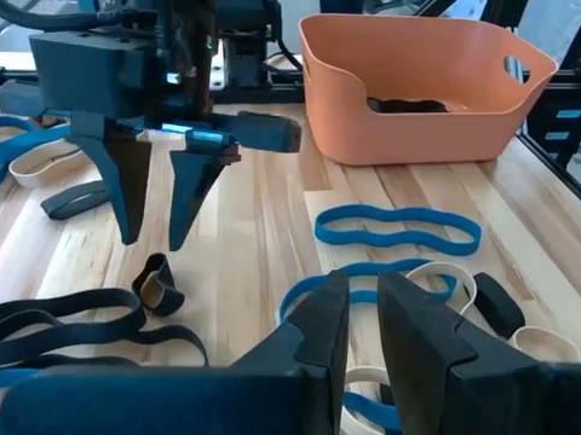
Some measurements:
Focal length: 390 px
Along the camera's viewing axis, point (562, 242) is 36.3 cm out.
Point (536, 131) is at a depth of 63.0 cm.
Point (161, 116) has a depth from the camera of 24.3 cm.
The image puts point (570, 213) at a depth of 39.6 cm.
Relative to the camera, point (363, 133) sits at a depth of 41.1 cm.
